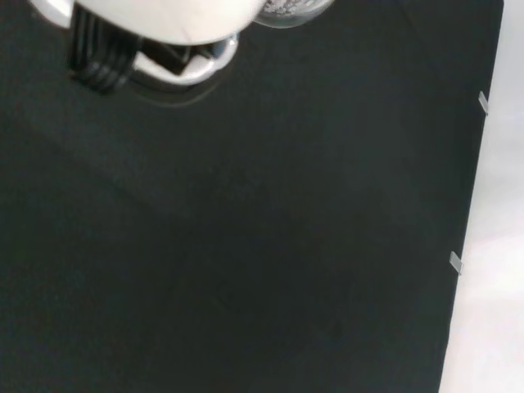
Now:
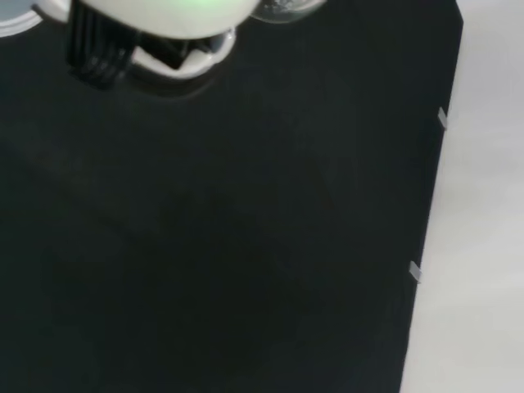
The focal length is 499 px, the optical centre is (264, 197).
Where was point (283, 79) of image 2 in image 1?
[315, 58]
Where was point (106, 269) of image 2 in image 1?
[132, 250]
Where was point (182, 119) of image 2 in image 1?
[210, 97]
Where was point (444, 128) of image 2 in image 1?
[486, 113]
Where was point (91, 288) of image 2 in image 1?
[117, 269]
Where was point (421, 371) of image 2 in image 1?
[463, 366]
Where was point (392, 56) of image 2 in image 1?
[430, 36]
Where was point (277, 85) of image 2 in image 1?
[308, 64]
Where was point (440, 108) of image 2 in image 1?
[481, 92]
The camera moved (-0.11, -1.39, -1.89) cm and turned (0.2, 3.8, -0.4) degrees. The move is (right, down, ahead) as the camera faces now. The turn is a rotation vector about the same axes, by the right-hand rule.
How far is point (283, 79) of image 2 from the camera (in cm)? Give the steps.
In image 1: (315, 58)
Lens distortion: small
Corrected for the turn = (315, 58) rotated by (-0.2, -3.8, 0.4) degrees = (283, 61)
Shift in y = 61 - 79 = -18 px
Pixels from centre = 61 - 197 = -136 px
Depth = (focal length * move down - pixels from centre * move ahead) / shift = (499 * (-1.39) - (-136) * (-1.89)) / (-18) = (-693.61 - 257.04) / (-18) = -950.65 / (-18) = 52.8 cm
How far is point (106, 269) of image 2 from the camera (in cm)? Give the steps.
In image 1: (132, 250)
Lens distortion: small
Corrected for the turn = (132, 250) rotated by (-0.2, -3.8, 0.4) degrees = (95, 252)
Shift in y = 252 - 269 = -17 px
Pixels from centre = 252 - 197 = 55 px
Depth = (focal length * move down - pixels from centre * move ahead) / shift = (499 * (-1.39) - 55 * (-1.89)) / (-17) = (-693.61 - (-103.95)) / (-17) = -589.66 / (-17) = 34.7 cm
